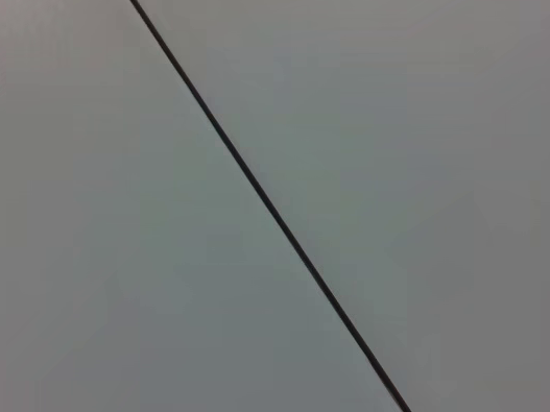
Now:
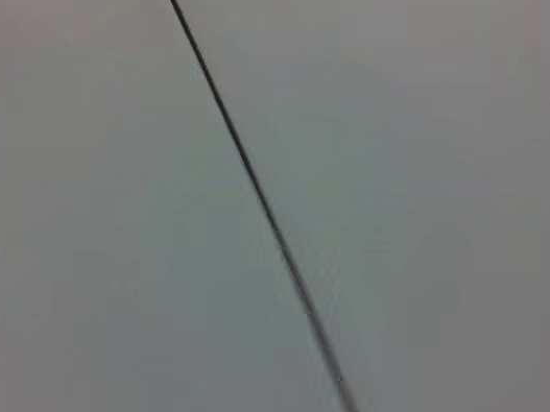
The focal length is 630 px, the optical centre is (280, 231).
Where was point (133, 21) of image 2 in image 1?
[110, 56]
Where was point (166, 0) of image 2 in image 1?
[143, 25]
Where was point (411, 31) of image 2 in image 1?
[423, 6]
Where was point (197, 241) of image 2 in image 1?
[222, 289]
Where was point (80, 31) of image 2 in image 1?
[57, 78]
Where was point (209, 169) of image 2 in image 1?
[221, 205]
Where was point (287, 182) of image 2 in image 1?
[311, 204]
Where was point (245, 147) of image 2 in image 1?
[257, 173]
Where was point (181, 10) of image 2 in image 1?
[161, 34]
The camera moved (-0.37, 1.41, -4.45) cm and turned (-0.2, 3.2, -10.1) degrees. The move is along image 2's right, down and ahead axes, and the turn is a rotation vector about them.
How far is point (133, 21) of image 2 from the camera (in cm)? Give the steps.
Match in image 1: (110, 56)
Lens distortion: small
Corrected for the turn = (110, 56) rotated by (0.2, -3.2, 10.1) degrees = (106, 20)
Shift in x = 106 - 133 = -27 px
Pixels from centre = 106 - 280 = -174 px
Depth = (focal length * move right - pixels from centre * move ahead) / shift = (630 * (-0.37) - (-174) * (-4.45)) / (-27) = (-233.1 - 774.3) / (-27) = -1007.4 / (-27) = 37.3 cm
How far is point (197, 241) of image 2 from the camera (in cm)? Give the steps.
Match in image 1: (222, 289)
Lens distortion: small
Corrected for the turn = (222, 289) rotated by (0.2, -3.2, 10.1) degrees = (177, 273)
Shift in y = 273 - 241 = 32 px
Pixels from centre = 273 - 231 = 42 px
Depth = (focal length * move down - pixels from centre * move ahead) / shift = (630 * 1.41 - 42 * (-4.45)) / 32 = (888.3 - (-186.9)) / 32 = 1075.2 / 32 = 33.6 cm
